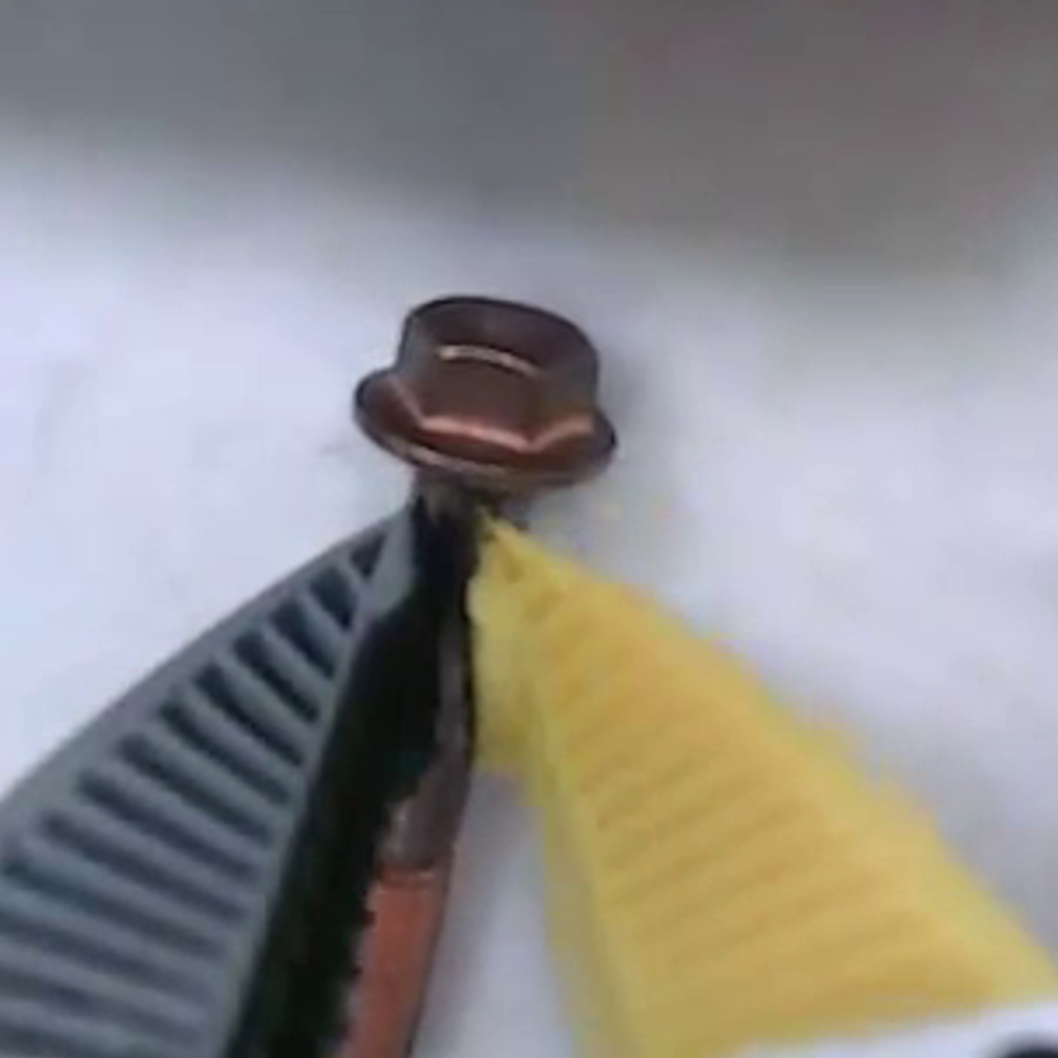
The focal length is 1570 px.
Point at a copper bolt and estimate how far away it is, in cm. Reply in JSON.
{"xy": [483, 403], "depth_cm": 11.5}
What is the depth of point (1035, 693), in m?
0.121
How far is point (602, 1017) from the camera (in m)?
0.090
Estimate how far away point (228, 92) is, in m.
0.137
